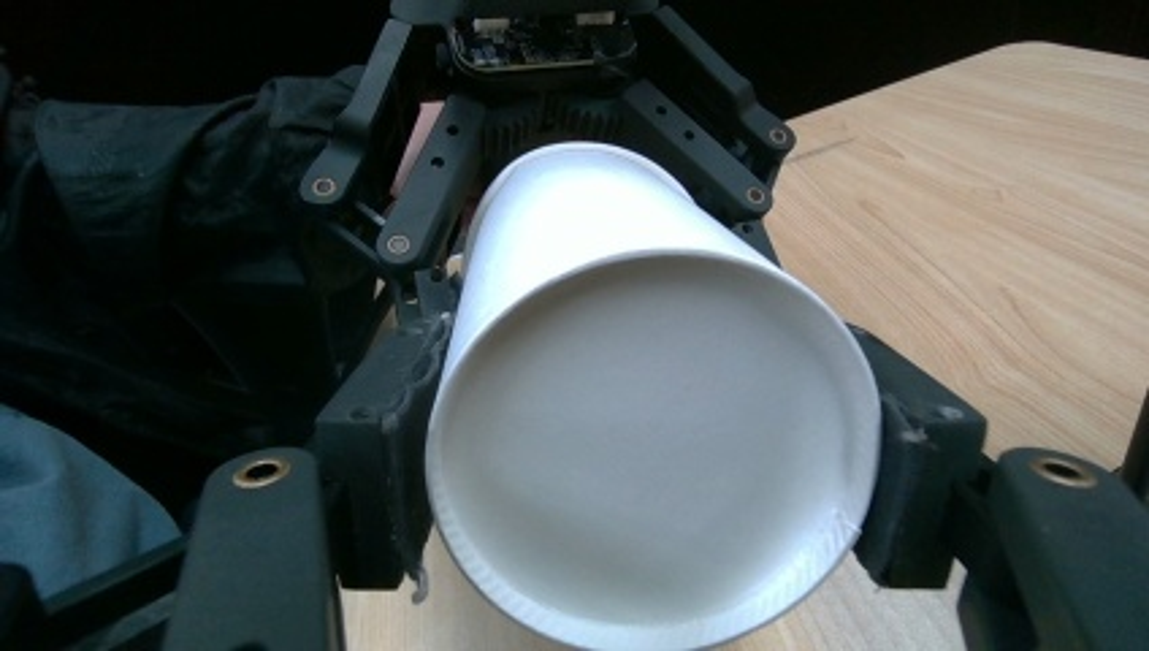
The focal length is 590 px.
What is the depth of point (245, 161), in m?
0.292
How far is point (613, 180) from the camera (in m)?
0.097
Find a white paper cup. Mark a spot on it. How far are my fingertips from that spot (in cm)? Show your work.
Where the fingertips would meet: at (619, 370), depth ~ 11.2 cm
White paper cup: at (651, 440), depth ~ 7.3 cm
Forward = object depth - fingertip depth = 7.3 - 11.2 = -3.9 cm
Right of the fingertips ~ 0.1 cm
Down from the fingertips ~ 0.6 cm
Straight-line distance = sqrt(forward**2 + right**2 + down**2) = sqrt((-3.9)**2 + 0.1**2 + 0.6**2) = 3.9 cm
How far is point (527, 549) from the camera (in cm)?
7.6
